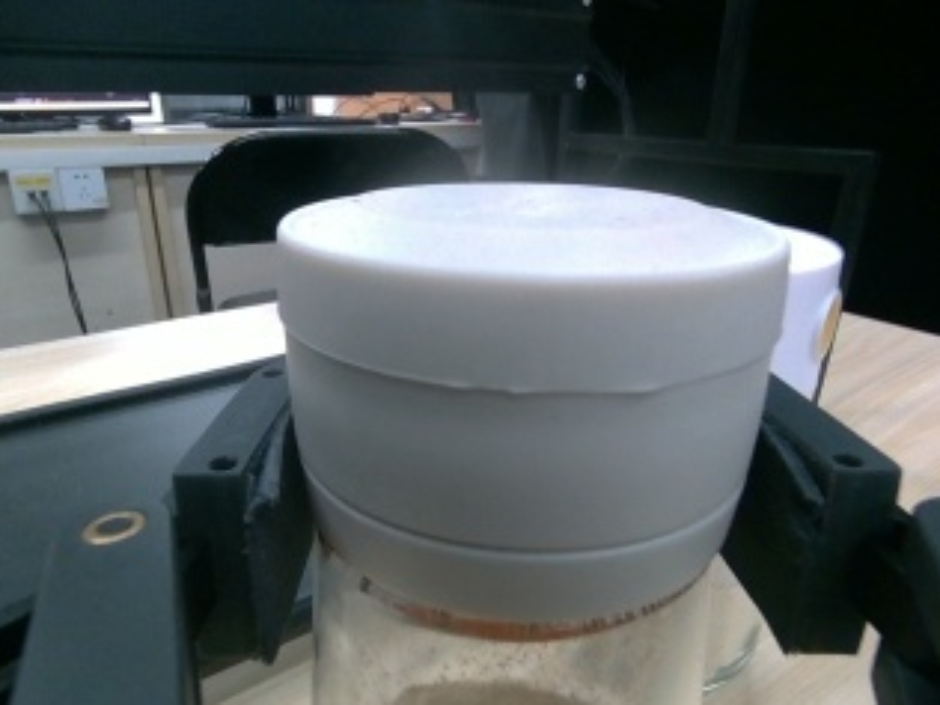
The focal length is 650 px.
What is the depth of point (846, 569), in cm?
7.2
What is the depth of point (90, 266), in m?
1.419
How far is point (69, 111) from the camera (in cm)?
161.9
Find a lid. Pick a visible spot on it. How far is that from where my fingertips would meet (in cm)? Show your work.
Where the fingertips would meet: pixel (498, 400), depth ~ 11.4 cm
Lid: pixel (528, 370), depth ~ 5.7 cm
Ahead = object depth - fingertip depth = 5.7 - 11.4 = -5.7 cm
Right of the fingertips ~ -0.2 cm
Down from the fingertips ~ -0.6 cm
Distance = sqrt(ahead**2 + right**2 + down**2) = sqrt((-5.7)**2 + (-0.2)**2 + (-0.6)**2) = 5.7 cm
